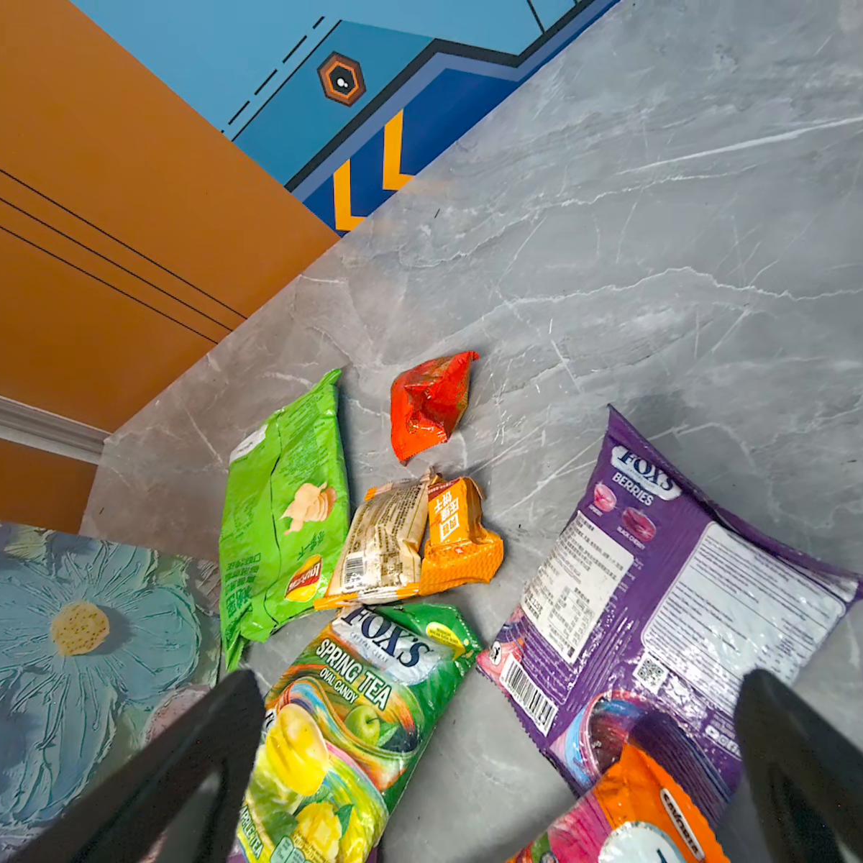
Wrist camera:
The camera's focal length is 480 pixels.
Counting pixel rows from the top of the image, which of the small orange packet at (428, 387) or the large green packet at (362, 696) has the lower row index?
The small orange packet
Reading the image from its top edge downward, does the small orange packet at (428, 387) come after the large green packet at (362, 696)?
No
If the large green packet at (362, 696) were slid left in the camera's view with the gripper held still, would the two get closer?
No
